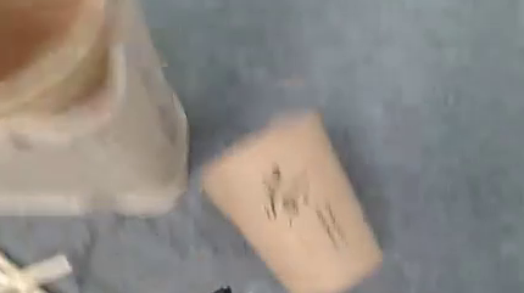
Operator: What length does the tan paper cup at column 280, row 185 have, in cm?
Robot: around 8.9 cm
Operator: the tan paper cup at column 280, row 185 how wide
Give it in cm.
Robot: around 6.0 cm
